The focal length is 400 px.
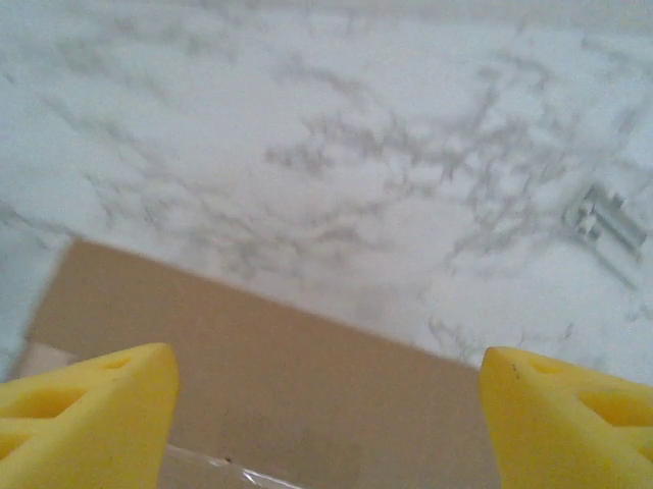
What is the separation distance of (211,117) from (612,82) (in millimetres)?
460

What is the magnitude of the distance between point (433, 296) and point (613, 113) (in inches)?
12.54

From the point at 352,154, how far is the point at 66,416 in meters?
0.351

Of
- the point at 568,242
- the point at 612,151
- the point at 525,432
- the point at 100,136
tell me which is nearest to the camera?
the point at 525,432

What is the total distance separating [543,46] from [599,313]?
1.008 feet

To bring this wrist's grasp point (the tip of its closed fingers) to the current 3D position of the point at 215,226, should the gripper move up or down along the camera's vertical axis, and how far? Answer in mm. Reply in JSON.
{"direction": "up", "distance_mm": 44}

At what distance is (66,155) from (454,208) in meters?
0.356

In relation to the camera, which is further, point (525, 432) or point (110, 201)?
point (110, 201)

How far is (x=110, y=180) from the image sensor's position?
34.3 centimetres

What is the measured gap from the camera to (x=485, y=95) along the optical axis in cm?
43.0

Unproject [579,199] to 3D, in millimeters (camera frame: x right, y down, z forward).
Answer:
(262, -45, 409)

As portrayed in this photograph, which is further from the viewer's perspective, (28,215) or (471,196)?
(471,196)

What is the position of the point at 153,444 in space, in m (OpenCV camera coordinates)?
(-0.036, 0.043, 0.084)

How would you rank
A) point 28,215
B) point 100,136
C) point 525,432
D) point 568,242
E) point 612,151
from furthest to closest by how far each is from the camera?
point 612,151 > point 568,242 > point 100,136 > point 28,215 > point 525,432

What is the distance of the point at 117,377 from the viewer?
0.241 ft

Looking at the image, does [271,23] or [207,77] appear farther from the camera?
[271,23]

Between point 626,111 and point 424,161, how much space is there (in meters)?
0.268

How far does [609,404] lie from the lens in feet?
0.229

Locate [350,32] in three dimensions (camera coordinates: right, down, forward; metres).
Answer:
(0.027, -0.223, 0.419)

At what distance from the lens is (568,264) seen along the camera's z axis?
0.399 metres

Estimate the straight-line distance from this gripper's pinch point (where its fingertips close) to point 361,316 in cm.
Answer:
26.1

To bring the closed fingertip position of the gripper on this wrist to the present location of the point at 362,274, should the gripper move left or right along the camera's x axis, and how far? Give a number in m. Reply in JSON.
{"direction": "right", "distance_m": 0.033}

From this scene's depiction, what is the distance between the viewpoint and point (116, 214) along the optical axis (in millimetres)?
337

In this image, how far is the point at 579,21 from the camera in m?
0.463

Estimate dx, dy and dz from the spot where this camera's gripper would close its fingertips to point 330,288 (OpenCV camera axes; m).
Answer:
(0.003, 0.011, 0.258)

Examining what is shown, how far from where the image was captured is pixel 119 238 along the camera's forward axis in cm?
33.3

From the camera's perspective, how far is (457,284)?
0.374 metres
